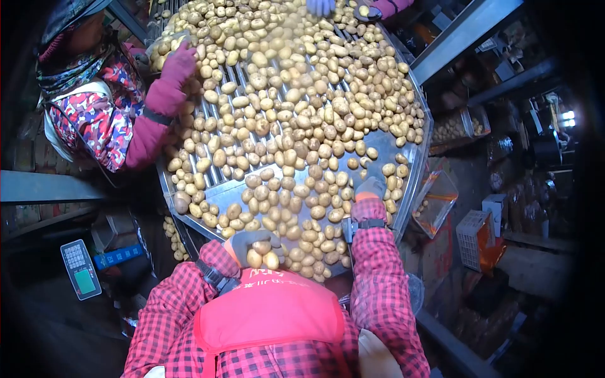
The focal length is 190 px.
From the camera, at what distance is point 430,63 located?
1.574 feet

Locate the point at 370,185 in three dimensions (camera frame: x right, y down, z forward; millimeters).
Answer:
(219, -4, 505)

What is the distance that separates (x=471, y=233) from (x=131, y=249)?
8.063 feet

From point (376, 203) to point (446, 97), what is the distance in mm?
1888

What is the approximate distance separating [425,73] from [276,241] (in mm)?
799

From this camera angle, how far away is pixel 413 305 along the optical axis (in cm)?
99.9

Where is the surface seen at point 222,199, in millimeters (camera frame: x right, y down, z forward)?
(-220, 41, 590)

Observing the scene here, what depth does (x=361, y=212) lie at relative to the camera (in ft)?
1.566

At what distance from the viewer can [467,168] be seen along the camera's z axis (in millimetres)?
1254

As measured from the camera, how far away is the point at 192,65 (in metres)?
0.391

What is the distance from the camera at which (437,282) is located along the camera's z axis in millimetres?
1245

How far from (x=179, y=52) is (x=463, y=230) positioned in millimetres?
2146

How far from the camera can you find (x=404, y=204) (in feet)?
1.945

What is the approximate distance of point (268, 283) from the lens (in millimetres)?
319

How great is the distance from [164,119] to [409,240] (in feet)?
5.406

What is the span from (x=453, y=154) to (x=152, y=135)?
6.627 feet

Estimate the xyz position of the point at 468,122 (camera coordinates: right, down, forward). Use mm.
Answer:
(1058, -385, 740)

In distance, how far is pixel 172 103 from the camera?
1.247ft
